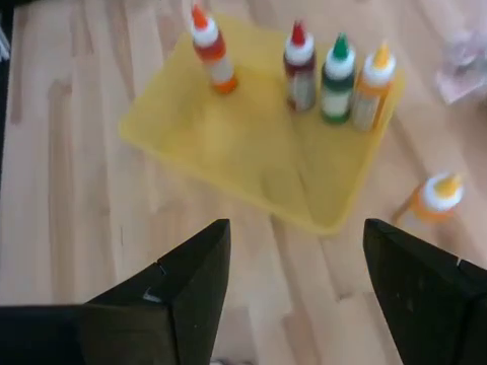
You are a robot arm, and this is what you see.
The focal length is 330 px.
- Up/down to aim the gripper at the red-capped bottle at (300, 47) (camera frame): up
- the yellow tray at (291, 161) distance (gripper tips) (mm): 274
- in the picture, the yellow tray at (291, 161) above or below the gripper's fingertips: above
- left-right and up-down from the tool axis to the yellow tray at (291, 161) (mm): right 10; down 57
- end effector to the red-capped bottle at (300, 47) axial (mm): 244
